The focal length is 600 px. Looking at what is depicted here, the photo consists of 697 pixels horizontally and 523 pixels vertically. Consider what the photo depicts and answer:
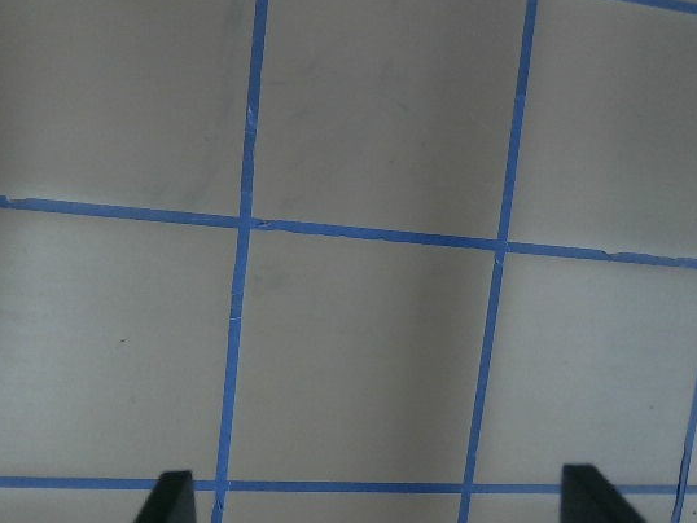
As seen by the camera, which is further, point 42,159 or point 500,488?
point 500,488

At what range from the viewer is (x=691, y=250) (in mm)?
592

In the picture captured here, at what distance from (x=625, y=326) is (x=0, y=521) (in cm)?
58.9

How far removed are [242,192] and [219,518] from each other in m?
0.29

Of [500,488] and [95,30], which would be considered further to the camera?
[500,488]

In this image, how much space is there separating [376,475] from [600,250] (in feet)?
0.97

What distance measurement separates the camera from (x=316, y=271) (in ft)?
1.72

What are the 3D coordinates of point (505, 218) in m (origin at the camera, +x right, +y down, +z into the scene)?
(0.143, -0.039, 0.551)

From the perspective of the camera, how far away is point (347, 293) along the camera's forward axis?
1.744ft

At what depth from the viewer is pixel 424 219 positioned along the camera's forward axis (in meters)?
0.54

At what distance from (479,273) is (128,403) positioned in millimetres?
329

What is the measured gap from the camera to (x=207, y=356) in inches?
20.23

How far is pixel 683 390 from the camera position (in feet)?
1.99

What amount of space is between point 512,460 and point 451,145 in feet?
1.00

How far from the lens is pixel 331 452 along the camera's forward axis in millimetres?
546

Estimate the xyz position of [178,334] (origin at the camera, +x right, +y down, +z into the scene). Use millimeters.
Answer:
(-145, 62, 507)

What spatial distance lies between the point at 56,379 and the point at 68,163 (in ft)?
0.59

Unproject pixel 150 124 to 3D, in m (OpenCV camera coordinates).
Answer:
(-0.160, -0.111, 0.484)

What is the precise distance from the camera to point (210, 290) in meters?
0.51

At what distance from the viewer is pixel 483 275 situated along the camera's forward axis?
0.55 metres
